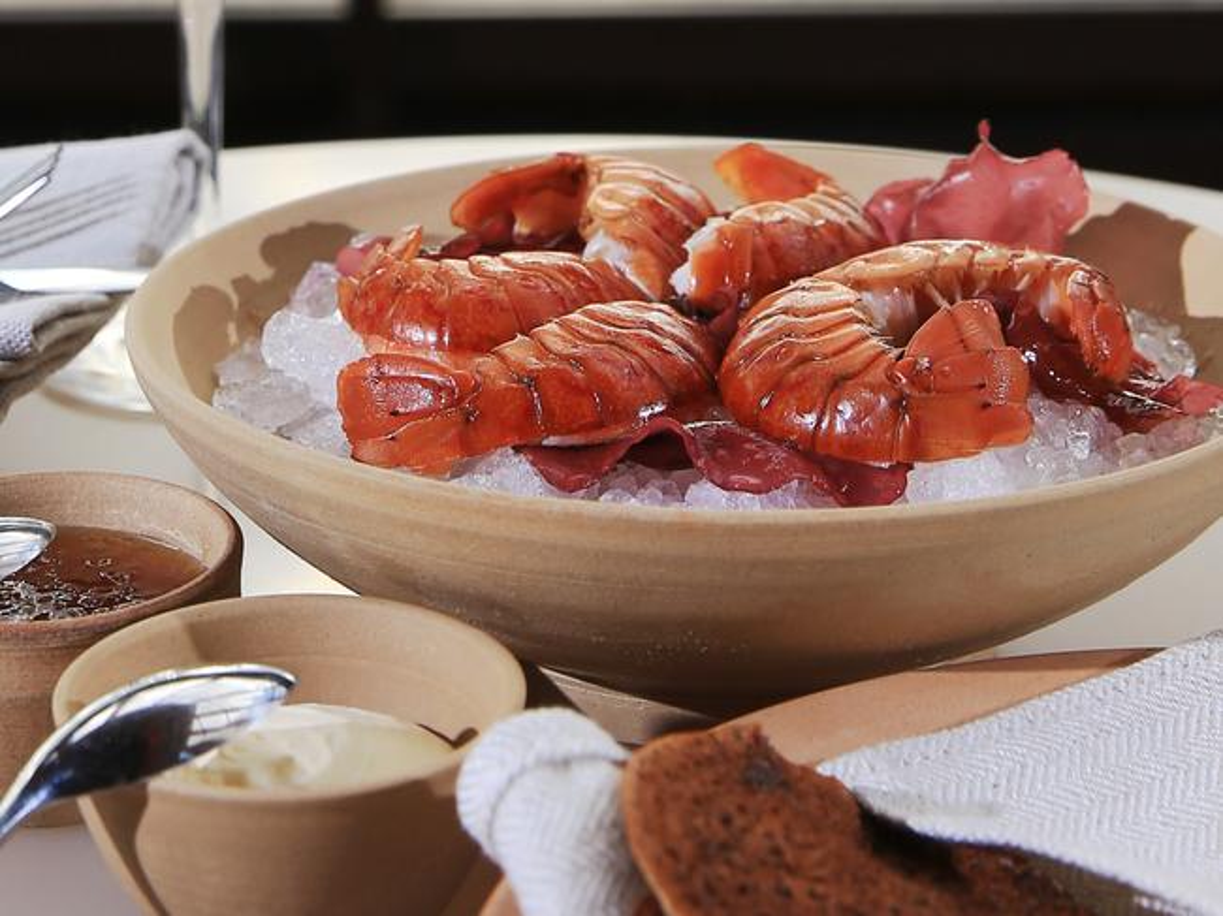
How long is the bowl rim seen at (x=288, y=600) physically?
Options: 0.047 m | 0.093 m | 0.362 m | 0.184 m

0.093 m

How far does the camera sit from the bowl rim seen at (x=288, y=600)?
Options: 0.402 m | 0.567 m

0.567 m

